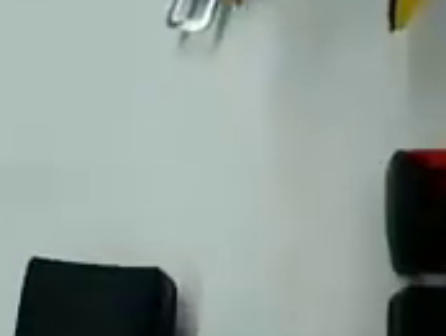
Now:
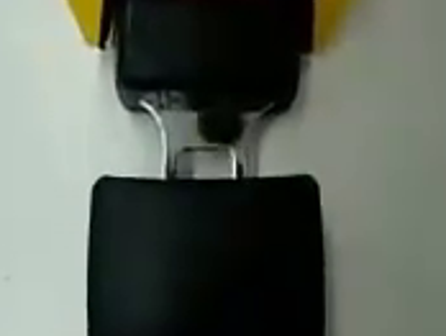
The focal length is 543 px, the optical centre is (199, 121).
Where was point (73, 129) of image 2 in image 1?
[54, 212]
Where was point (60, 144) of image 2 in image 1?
[44, 222]
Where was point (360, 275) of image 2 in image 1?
out of view
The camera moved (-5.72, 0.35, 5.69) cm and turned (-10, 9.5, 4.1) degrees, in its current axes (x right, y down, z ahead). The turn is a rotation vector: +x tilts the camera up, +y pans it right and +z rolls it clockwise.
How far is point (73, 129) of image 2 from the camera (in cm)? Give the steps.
Same point in image 1: (54, 212)
Lens distortion: too large to triangulate
Estimated depth: about 14.8 cm
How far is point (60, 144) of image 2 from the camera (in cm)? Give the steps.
Same point in image 1: (44, 222)
Lens distortion: too large to triangulate
Estimated depth: about 14.6 cm
